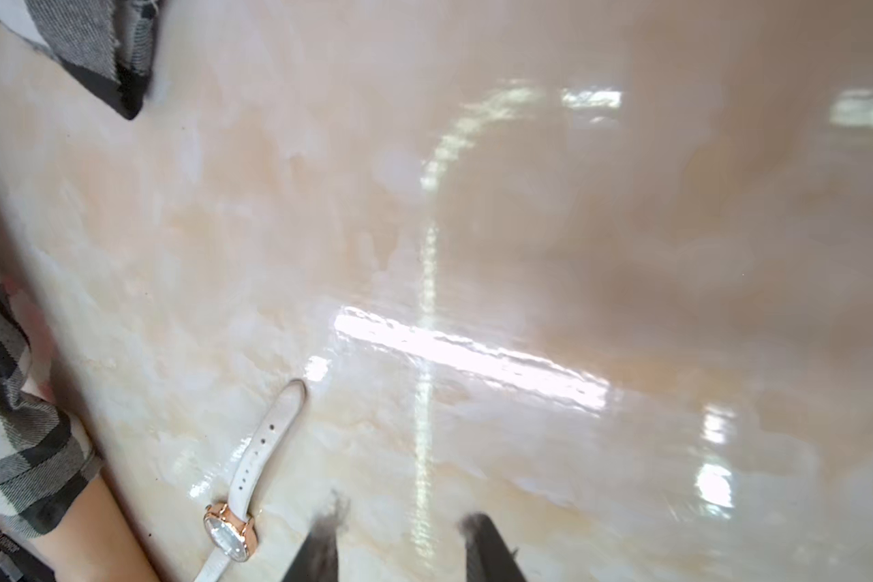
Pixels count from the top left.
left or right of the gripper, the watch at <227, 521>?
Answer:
To center on the watch at <227, 521>, the arm must translate left.
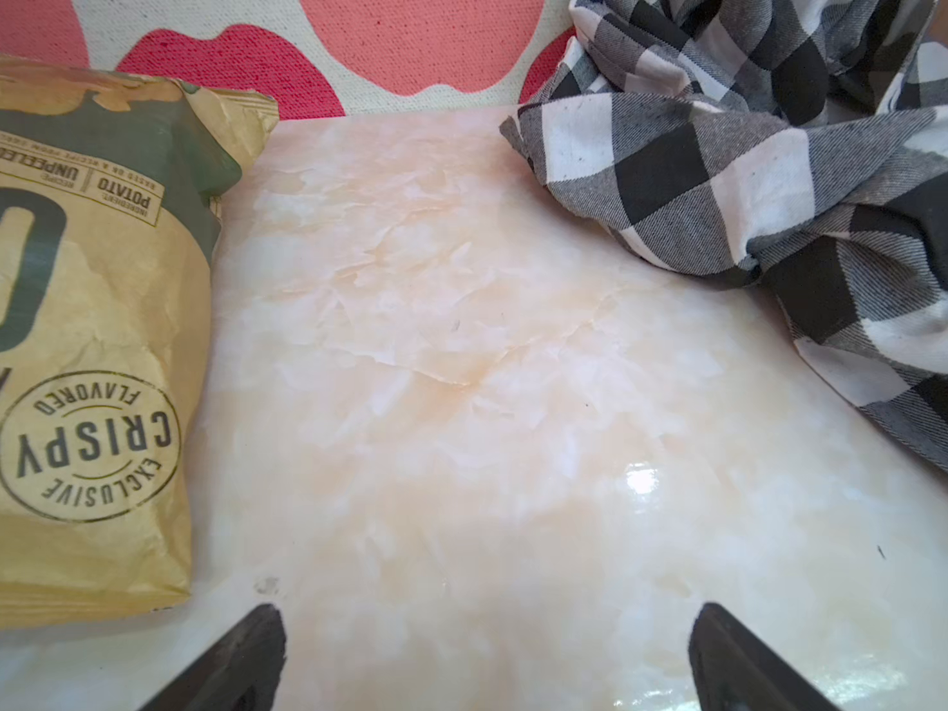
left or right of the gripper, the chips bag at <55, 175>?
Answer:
To center on the chips bag at <55, 175>, the arm must translate left.
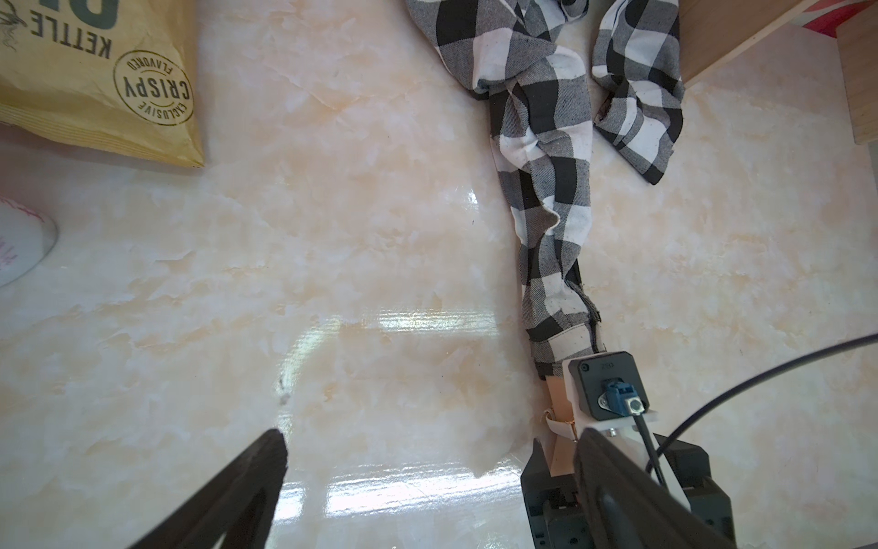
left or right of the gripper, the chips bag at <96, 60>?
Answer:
To center on the chips bag at <96, 60>, the arm must translate left.
